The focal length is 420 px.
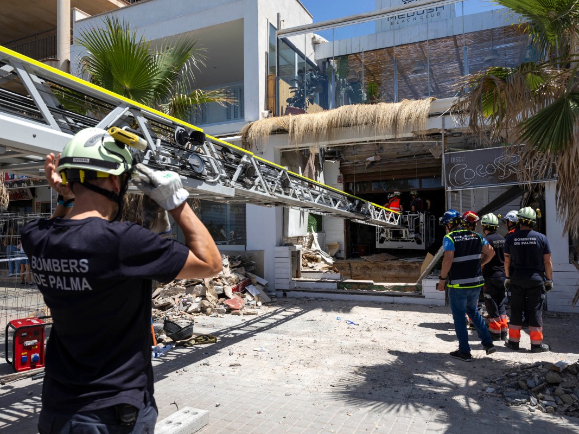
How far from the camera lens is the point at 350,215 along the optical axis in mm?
9592

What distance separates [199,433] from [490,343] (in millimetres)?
4181

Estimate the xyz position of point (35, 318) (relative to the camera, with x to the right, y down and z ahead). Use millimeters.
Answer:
(-3496, 1403, 5979)

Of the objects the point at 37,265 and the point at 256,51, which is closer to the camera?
the point at 37,265

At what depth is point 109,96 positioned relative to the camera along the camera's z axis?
408cm

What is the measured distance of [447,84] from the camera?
10530 mm

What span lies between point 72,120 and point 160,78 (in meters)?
3.93

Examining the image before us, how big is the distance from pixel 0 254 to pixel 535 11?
11095 millimetres

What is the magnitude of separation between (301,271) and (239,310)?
3.20 m

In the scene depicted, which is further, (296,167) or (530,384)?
(296,167)

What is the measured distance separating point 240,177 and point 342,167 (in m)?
9.70

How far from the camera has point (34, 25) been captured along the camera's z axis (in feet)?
56.1

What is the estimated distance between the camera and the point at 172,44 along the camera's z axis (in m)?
13.5

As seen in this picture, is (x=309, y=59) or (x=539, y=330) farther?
(x=309, y=59)

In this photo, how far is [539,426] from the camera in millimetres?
3746

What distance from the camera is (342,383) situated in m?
4.95

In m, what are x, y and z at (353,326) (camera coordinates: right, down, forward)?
(1.20, 2.05, 7.90)

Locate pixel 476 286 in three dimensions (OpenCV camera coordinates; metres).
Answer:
(2.57, 0.95, 5.74)

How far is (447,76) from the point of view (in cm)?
1059

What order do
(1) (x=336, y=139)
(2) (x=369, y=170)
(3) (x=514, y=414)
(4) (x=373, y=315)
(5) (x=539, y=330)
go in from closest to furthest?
(3) (x=514, y=414)
(5) (x=539, y=330)
(4) (x=373, y=315)
(1) (x=336, y=139)
(2) (x=369, y=170)

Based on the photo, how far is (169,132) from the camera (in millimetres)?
4833

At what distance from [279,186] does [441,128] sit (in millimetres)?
4992

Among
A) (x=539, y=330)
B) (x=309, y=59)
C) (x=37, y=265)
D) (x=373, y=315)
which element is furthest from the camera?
(x=309, y=59)
